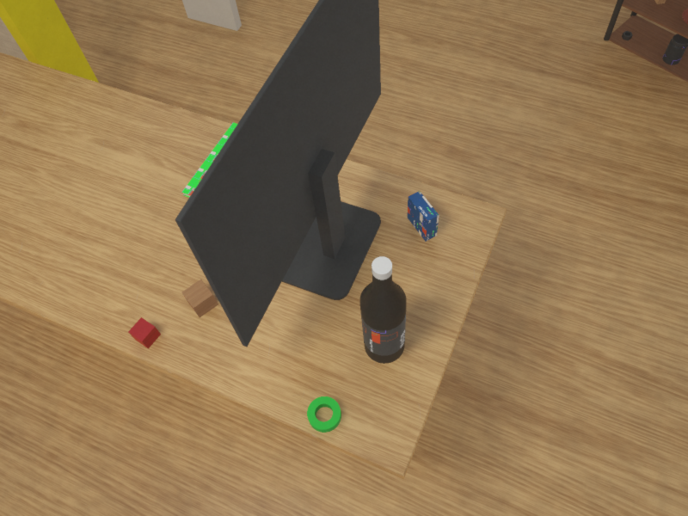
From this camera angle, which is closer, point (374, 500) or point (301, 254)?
point (301, 254)

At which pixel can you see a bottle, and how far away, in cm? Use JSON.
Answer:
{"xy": [383, 314], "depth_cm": 98.6}

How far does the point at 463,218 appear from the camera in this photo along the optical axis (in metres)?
1.304

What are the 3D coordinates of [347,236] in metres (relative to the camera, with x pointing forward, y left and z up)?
(1.289, -0.008, 0.044)

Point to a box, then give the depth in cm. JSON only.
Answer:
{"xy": [422, 216], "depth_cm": 122.6}

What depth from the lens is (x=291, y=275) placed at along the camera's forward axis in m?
1.252

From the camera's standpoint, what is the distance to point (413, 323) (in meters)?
1.192

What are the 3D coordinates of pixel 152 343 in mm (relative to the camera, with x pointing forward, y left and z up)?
(1207, 370, -165)

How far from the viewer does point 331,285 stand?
123.4 centimetres

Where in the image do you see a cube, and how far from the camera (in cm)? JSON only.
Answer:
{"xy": [144, 333], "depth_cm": 118.0}

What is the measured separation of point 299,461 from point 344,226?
744 mm

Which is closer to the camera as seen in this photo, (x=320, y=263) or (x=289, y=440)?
(x=320, y=263)

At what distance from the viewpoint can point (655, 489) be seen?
1600 millimetres

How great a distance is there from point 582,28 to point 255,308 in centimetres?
206.9

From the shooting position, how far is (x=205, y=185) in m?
0.737

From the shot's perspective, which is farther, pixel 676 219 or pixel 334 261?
pixel 676 219

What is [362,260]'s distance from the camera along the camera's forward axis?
49.59 inches

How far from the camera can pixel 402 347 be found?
1.134 m

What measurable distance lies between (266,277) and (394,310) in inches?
8.42

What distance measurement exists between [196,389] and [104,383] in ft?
0.921
